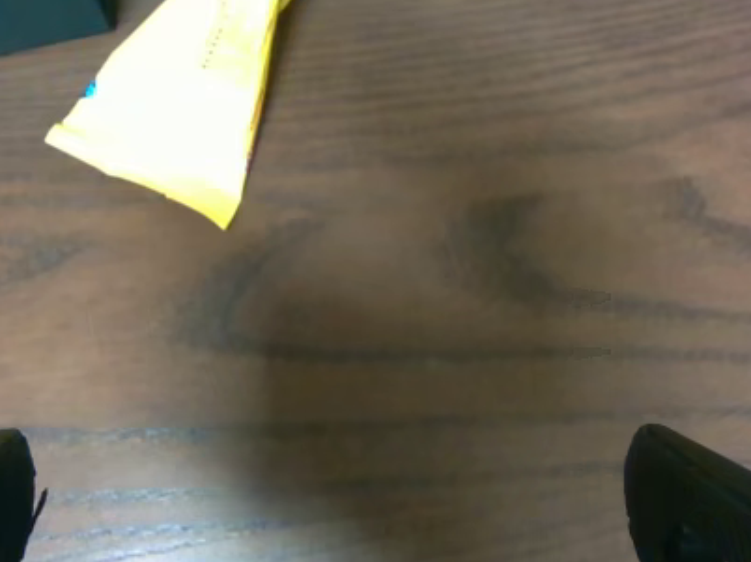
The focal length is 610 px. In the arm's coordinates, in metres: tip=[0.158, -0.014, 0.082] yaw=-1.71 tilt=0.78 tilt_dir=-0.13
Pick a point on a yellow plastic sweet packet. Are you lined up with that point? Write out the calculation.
Yellow plastic sweet packet: at (161, 124)
Where the gripper would land if lowered straight down: (322, 477)
Error right in the picture ~ -0.054 m
Error up in the picture ~ 0.112 m
Picture right, in the arm's axes = (cos(yaw), sin(yaw)) = (cos(-1.71), sin(-1.71)) = (-0.139, -0.990)
Picture up, in the arm's axes = (-sin(yaw), cos(yaw)) = (0.990, -0.139)
Move = error right * picture right + error up * picture up = -0.054 * (-0.139, -0.990) + 0.112 * (0.990, -0.139) = (0.118, 0.038) m
Goal = tip + move = (0.158, -0.014) + (0.118, 0.038) = (0.276, 0.024) m
Distance to move = sqrt(0.118**2 + 0.038**2) = 0.124 m
Lined up (within 0.02 m)? 0.124 >= 0.02, so no
